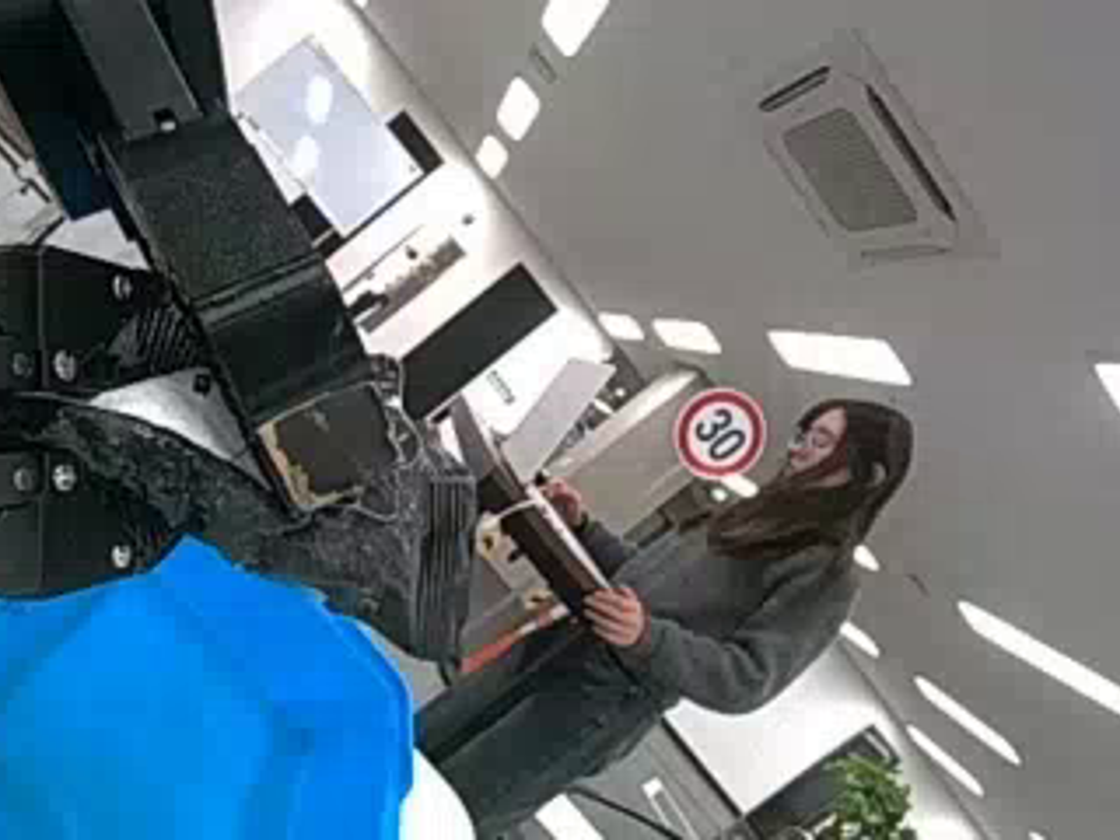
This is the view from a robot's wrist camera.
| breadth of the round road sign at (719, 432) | 0.4 m. |
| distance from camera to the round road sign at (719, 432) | 3.8 m. |
